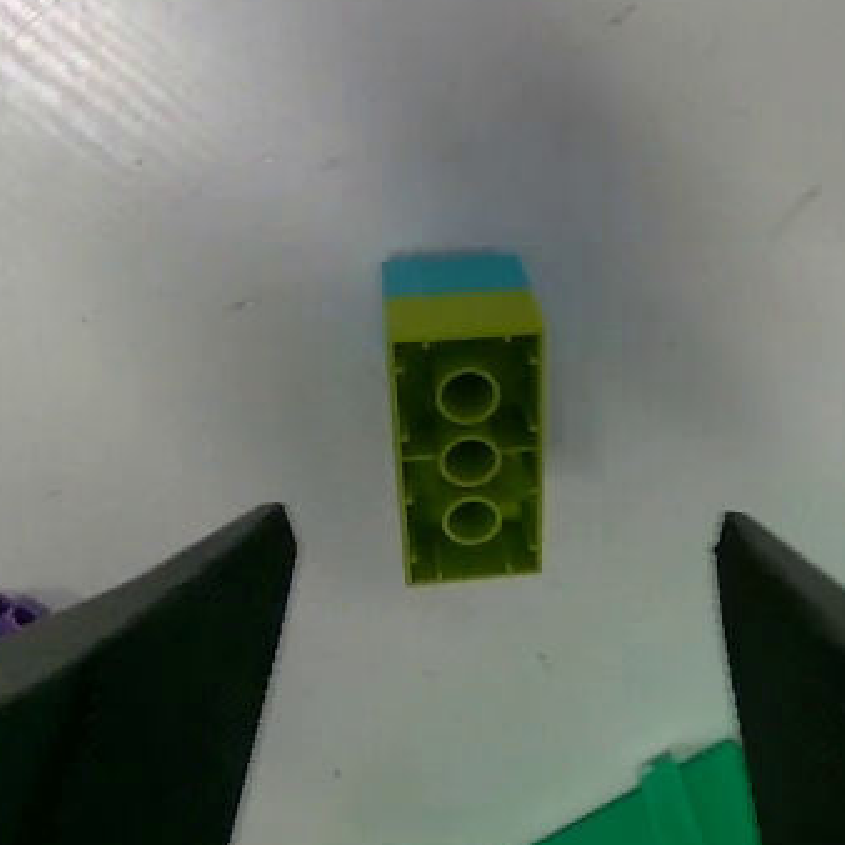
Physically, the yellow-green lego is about 7.3 cm in length.
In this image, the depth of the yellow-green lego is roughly 20.1 cm.
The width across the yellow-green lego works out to 3.1 cm.
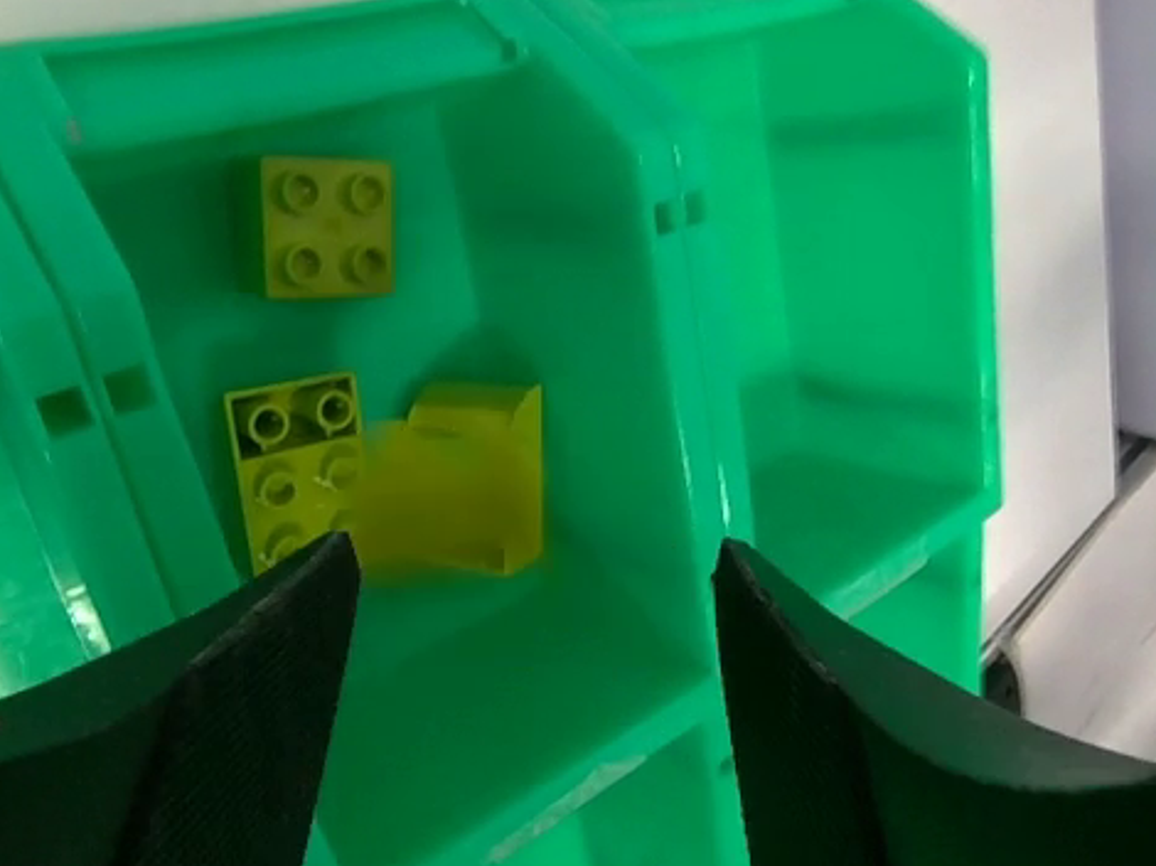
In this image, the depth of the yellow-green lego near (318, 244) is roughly 21.6 cm.
